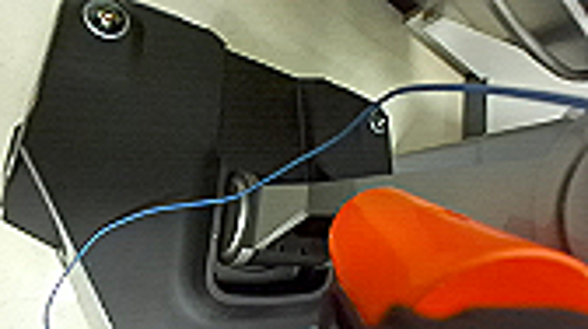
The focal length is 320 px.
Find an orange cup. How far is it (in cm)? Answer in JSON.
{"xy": [425, 260], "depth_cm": 11.1}
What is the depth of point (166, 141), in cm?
42.7
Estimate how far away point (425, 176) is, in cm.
21.9
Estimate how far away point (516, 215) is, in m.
0.168
